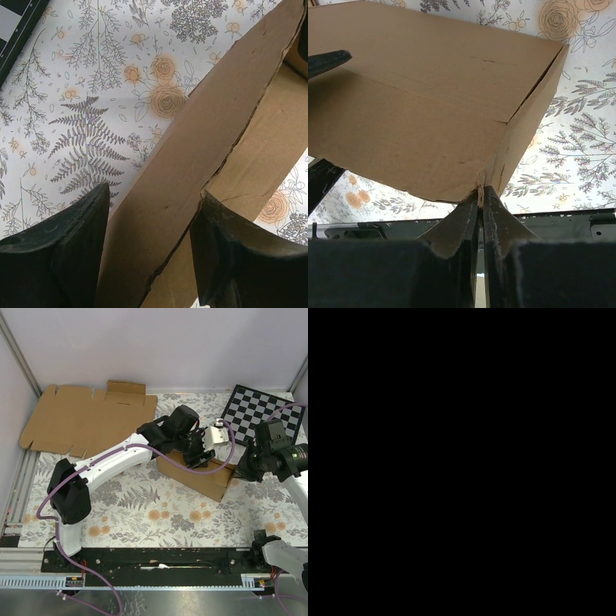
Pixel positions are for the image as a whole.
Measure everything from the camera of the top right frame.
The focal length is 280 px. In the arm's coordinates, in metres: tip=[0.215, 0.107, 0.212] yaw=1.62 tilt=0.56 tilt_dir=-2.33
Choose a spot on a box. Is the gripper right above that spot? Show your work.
Box: pixel (401, 109)
Spot straight below the gripper: (501, 165)
Offset right in the picture: about -0.050 m
Offset up in the picture: about 0.038 m
Picture right, in the arm's axes = (cos(yaw), sin(yaw)) = (cos(1.62), sin(1.62)) = (-0.049, 0.999)
Picture up, in the arm's axes = (-sin(yaw), cos(yaw)) = (-0.999, -0.049)
Move = offset right * picture right + offset up * picture up = -0.050 * (-0.049, 0.999) + 0.038 * (-0.999, -0.049) = (-0.036, -0.052) m
Goal = tip + move = (0.215, 0.107) + (-0.036, -0.052) = (0.179, 0.055) m
Length of the move = sqrt((-0.036)^2 + (-0.052)^2) = 0.063 m
Lined up (within 0.02 m)? 0.063 >= 0.02, so no
